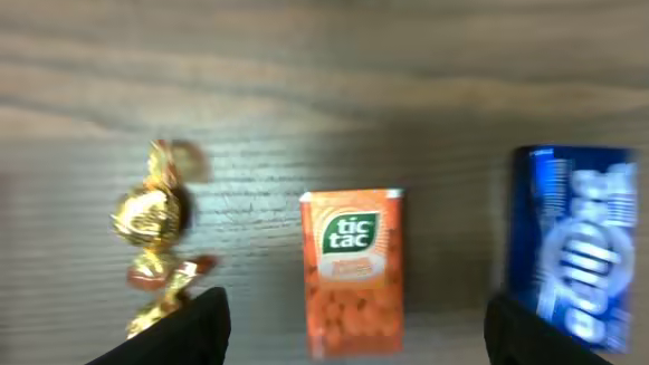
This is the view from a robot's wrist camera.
- Interpolating halfway from the gold-wrapped candy @ (151, 218) toward the blue gum pack @ (572, 259), is the new point to the left or right of where you started?
= right
- A gripper heading camera-right to come level with the gold-wrapped candy @ (151, 218) halts here. Which error is this, stopped short or overshot?
= overshot
- In the camera view, is neither 'the gripper is right of the blue gum pack @ (572, 259)' nor 'the blue gum pack @ (572, 259) is left of the gripper' false?
= no
